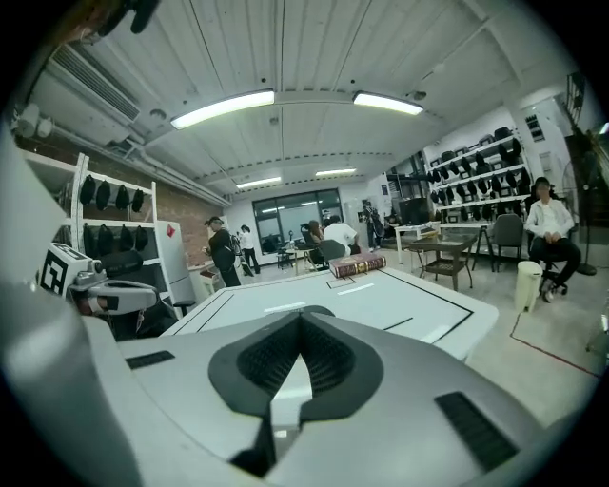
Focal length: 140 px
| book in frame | Yes |
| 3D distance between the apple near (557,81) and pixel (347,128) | Not found |
